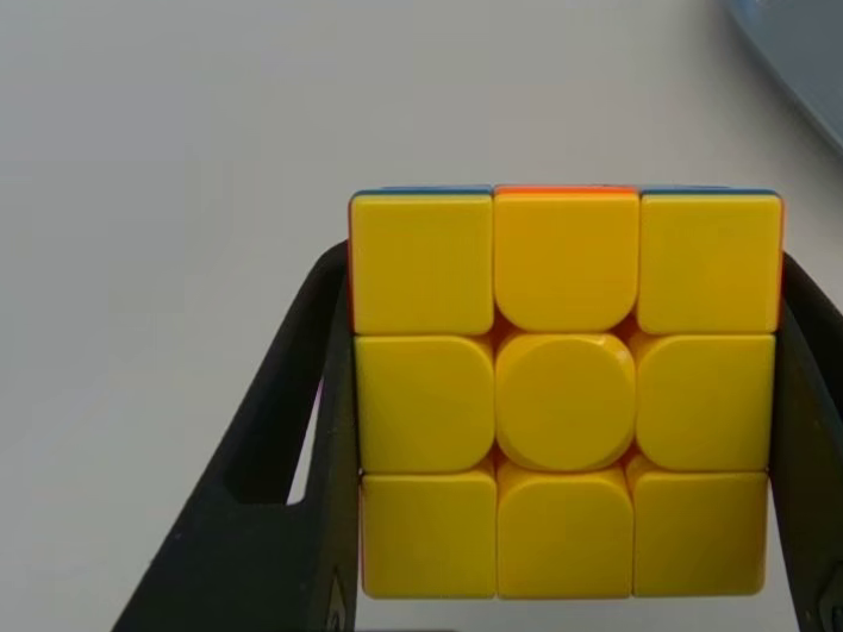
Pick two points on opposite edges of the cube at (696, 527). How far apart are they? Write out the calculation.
Actual size: about 1.9 cm
Opposite edges: (696, 474), (696, 595)
Size in the image = 595 - 474 = 121 px
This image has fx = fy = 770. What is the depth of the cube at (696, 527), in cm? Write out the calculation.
Depth = focal length * actual size / size in the image = 770 * 1.9 / 121 = 12.1 cm
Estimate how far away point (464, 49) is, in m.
0.288
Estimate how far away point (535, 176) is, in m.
0.268
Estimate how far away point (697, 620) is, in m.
0.219
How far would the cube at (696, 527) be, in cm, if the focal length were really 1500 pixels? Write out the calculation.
Depth = focal length * actual size / size in the image = 1500 * 1.9 / 121 = 23.6 cm
